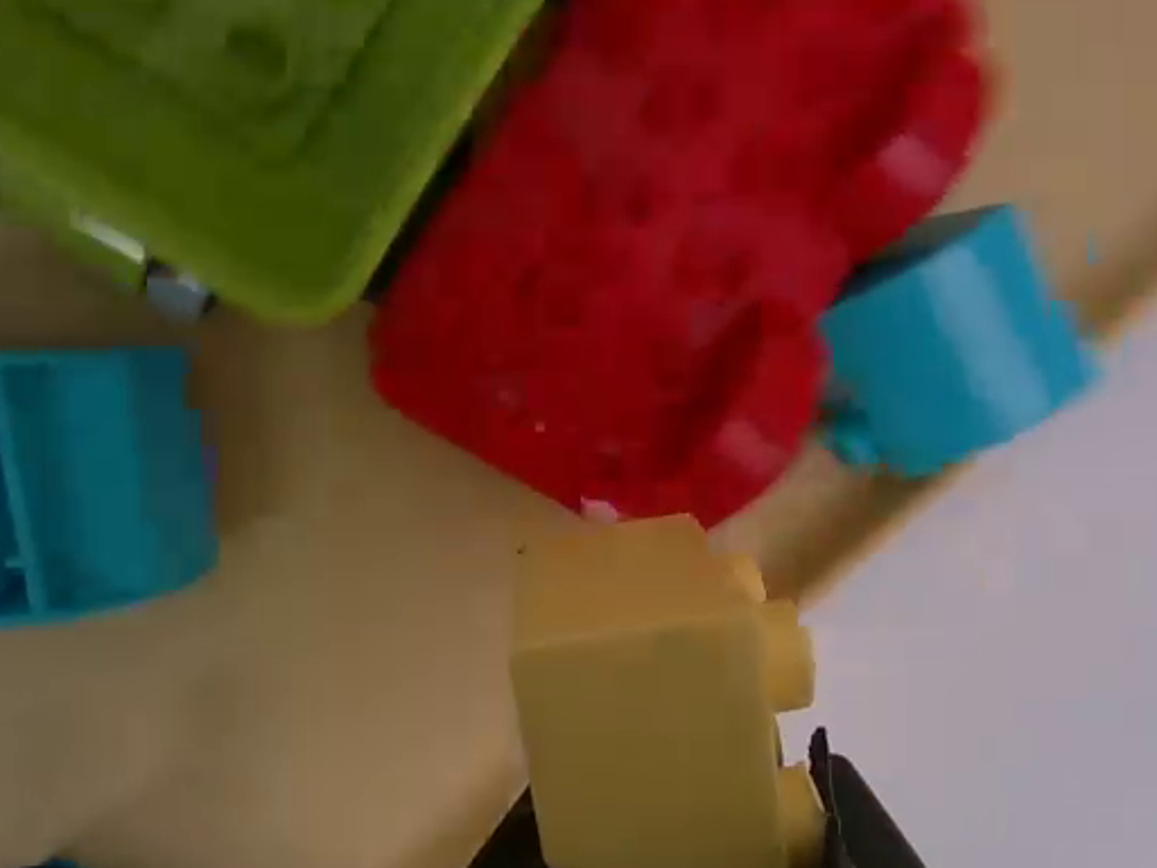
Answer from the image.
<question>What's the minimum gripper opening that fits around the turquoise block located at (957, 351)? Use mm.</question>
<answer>36 mm</answer>
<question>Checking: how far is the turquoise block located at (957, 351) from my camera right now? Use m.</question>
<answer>0.127 m</answer>
